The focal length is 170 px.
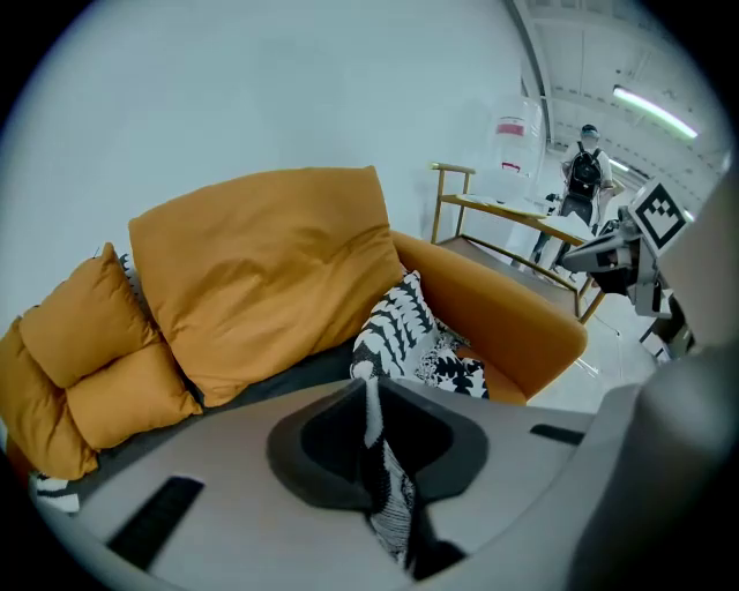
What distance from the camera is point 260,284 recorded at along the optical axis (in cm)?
24.7

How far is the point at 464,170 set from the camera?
63.2 centimetres

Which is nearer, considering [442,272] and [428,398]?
[428,398]

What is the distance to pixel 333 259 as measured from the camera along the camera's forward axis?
315 mm

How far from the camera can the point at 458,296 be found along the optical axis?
38.2 centimetres

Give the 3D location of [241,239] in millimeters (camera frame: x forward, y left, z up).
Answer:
(215, 187, 82)

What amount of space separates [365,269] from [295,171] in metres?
0.224

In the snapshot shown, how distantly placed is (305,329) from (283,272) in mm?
103

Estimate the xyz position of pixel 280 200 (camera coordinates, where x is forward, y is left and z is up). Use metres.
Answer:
(0.238, 0.142, 0.150)

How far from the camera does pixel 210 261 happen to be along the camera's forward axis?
19.6 cm

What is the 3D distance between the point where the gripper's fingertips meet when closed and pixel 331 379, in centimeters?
22.3

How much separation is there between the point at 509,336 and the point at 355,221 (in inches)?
15.68

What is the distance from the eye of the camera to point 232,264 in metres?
0.215

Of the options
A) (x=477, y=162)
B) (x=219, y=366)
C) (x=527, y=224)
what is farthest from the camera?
(x=477, y=162)

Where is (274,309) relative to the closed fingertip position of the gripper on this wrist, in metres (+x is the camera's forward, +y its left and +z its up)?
(0.156, 0.166, 0.029)

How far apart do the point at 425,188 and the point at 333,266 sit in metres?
0.626

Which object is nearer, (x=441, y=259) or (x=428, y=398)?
(x=428, y=398)

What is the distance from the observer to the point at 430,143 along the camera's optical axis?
0.556m

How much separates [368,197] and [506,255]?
29.83 inches

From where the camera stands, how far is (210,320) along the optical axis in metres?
0.211

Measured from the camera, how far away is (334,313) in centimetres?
31.5

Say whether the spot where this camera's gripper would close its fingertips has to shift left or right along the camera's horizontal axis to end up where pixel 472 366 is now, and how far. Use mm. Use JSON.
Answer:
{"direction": "right", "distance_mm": 190}

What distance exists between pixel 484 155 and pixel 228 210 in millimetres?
1281

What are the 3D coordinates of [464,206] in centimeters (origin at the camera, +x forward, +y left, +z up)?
(54.2, -33.8, 32.0)

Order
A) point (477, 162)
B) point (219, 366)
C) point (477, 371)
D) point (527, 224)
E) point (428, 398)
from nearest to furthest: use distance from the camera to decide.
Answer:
point (428, 398), point (219, 366), point (477, 371), point (527, 224), point (477, 162)

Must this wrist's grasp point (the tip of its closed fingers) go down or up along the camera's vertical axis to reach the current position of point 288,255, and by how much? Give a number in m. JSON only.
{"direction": "up", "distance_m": 0.117}

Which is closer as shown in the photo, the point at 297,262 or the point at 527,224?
the point at 297,262
